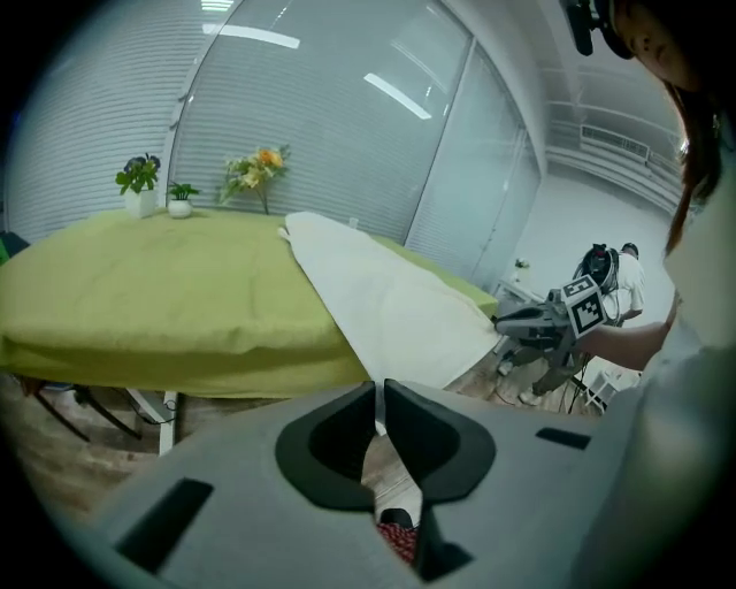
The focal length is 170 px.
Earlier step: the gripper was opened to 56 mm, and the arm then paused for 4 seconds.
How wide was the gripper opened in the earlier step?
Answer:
The gripper was opened to 56 mm.
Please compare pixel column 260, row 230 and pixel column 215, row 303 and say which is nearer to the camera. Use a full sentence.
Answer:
Of pixel column 260, row 230 and pixel column 215, row 303, nearest the camera position is pixel column 215, row 303.
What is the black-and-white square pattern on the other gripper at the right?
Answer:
A fiducial marker
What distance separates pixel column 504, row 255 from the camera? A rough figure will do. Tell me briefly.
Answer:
Pixel column 504, row 255 sits 1884 mm from the camera.
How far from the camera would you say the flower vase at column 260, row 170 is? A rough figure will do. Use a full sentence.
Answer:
Seen from the camera, the flower vase at column 260, row 170 lies at a depth of 404 mm.
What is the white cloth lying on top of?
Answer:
The white cloth is lying on the table covered with a green cloth.
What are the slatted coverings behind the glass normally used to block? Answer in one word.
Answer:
Light
